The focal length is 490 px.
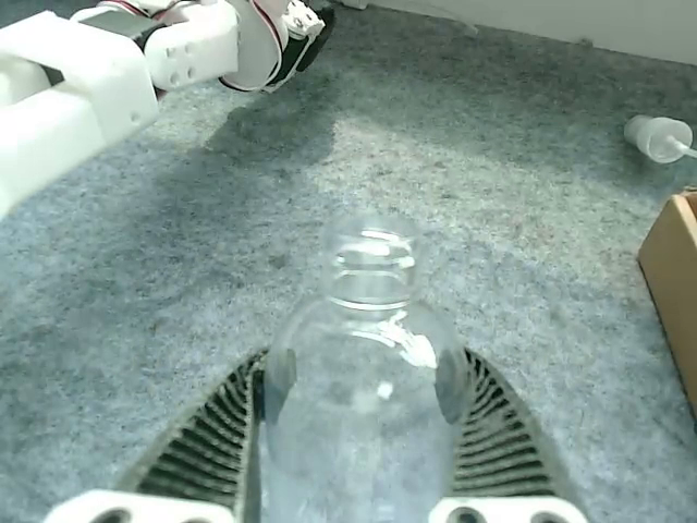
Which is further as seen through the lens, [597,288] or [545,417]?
[597,288]

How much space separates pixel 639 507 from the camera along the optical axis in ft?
0.577

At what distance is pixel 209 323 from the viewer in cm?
22.1

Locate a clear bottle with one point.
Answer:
(366,359)

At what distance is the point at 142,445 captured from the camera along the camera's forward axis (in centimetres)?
18.7

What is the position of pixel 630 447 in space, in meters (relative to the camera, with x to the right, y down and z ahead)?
(0.104, 0.071, 0.190)

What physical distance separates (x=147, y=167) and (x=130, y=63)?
0.381ft

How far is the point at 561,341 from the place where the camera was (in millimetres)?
219

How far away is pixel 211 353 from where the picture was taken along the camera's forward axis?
0.212m

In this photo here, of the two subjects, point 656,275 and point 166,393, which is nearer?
point 166,393

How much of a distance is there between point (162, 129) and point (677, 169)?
0.317 meters

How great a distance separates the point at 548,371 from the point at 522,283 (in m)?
0.046

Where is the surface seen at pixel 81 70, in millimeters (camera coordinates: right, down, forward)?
(-95, -65, 167)

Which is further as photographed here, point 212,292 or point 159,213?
point 159,213

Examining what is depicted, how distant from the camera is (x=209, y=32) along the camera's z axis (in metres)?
0.224

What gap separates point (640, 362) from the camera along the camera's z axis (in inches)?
8.38

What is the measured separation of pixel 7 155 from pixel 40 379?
3.95 inches

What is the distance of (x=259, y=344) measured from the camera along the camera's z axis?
0.215 m
